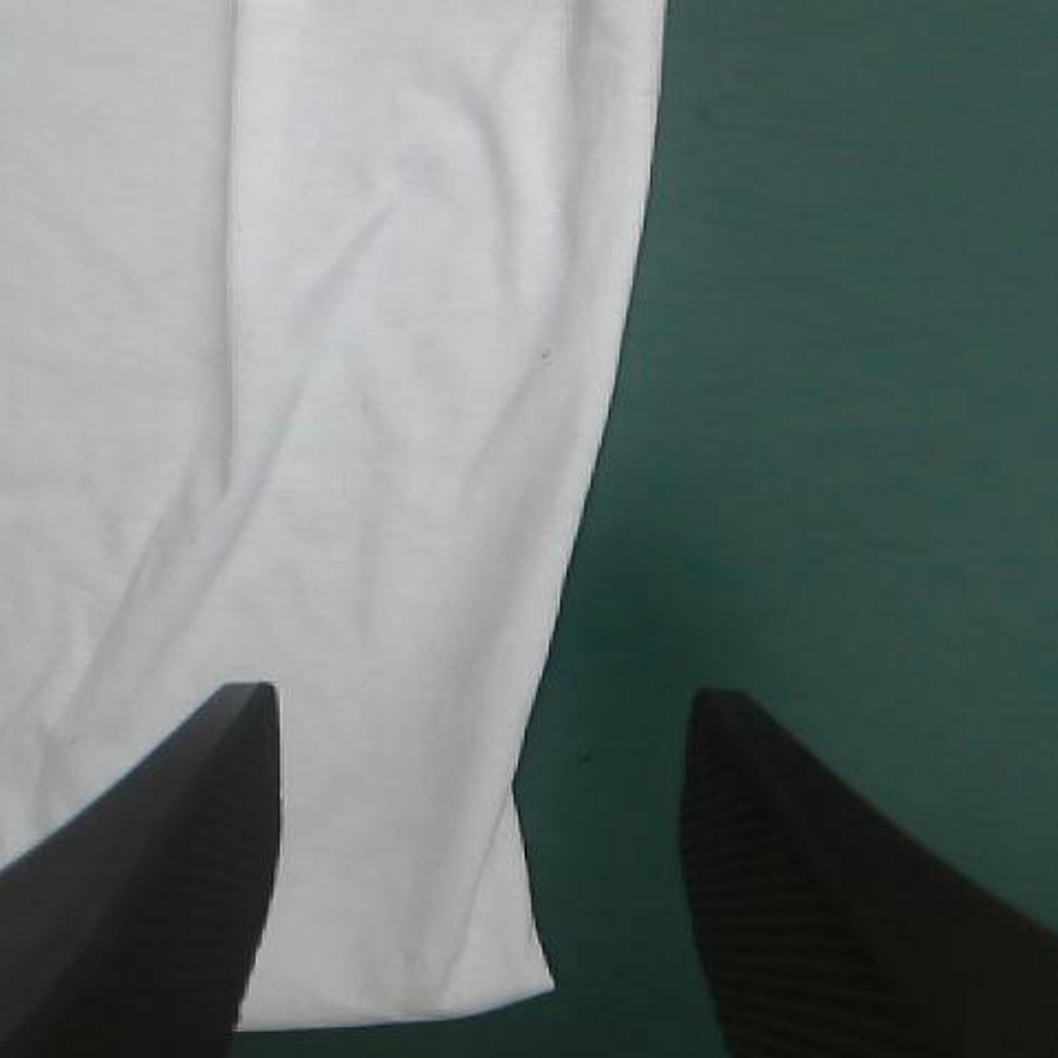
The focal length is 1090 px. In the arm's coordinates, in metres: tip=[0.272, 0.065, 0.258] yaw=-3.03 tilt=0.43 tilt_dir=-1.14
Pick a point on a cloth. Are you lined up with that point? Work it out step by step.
Cloth: pixel (195, 320)
Going straight down, the gripper lands at: (562, 628)
Error right in the image ≈ -0.106 m
Error up in the image ≈ 0.084 m
Image right, in the arm's axes = (cos(yaw), sin(yaw)) = (cos(-3.03), sin(-3.03)) = (-0.994, -0.111)
Image up, in the arm's axes = (-sin(yaw), cos(yaw)) = (0.111, -0.994)
Move = error right × image right + error up × image up = -0.106 × (-0.994, -0.111) + 0.084 × (0.111, -0.994) = (0.115, -0.072) m
New position = tip + move = (0.272, 0.065) + (0.115, -0.072) = (0.387, -0.007) m
Length of the move = √(0.115² + (-0.072)²) = 0.136 m
Lined up (within 0.02 m)? 0.136 ≥ 0.02, so no
